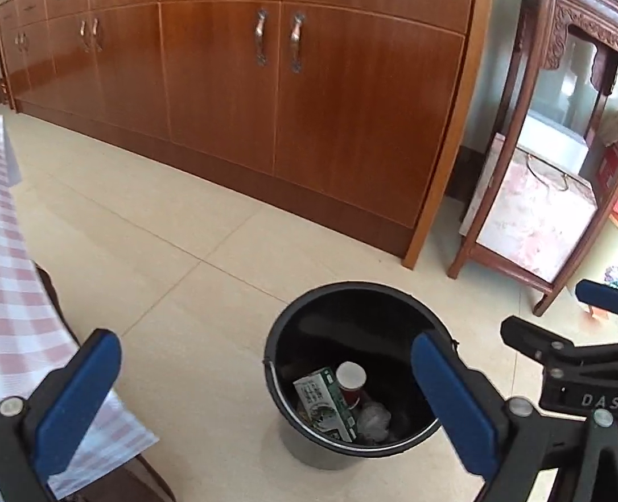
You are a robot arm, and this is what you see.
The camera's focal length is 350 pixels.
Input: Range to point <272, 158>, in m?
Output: 0.861 m
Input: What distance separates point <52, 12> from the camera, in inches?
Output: 33.3 in
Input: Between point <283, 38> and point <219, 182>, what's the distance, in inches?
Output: 19.6 in
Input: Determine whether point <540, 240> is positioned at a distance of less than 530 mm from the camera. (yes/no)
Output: no
